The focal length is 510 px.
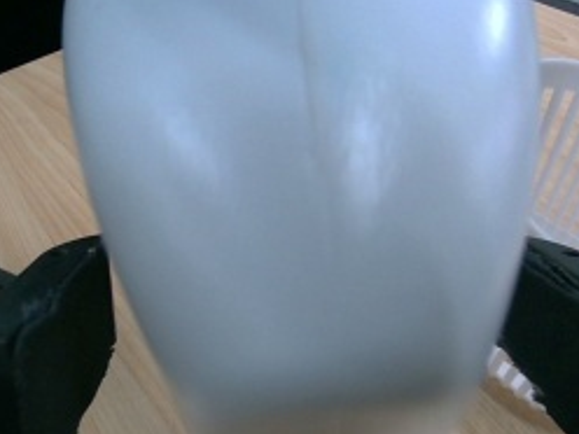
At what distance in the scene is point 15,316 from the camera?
0.07 meters

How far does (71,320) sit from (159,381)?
17.1cm

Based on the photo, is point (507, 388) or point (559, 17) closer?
point (507, 388)

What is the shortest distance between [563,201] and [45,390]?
25.2 cm

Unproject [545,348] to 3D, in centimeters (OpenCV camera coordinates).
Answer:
(4.1, 2.1, 8.3)

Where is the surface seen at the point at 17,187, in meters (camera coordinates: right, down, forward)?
(-0.184, -0.020, 0.332)

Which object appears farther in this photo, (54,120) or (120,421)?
(54,120)

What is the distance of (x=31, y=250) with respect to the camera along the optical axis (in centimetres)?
29.3

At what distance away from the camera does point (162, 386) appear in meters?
0.23

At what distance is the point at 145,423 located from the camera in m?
0.22

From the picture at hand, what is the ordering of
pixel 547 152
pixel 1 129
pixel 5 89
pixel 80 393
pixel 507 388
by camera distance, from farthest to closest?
pixel 5 89, pixel 1 129, pixel 547 152, pixel 507 388, pixel 80 393

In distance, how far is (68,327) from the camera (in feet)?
0.25

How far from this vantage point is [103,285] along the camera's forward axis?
88 mm

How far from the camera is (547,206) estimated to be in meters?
0.26

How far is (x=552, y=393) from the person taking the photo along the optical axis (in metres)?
0.08

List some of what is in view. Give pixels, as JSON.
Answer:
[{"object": "bottle", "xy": [293, 220]}]

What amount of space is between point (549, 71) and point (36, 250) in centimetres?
28.5
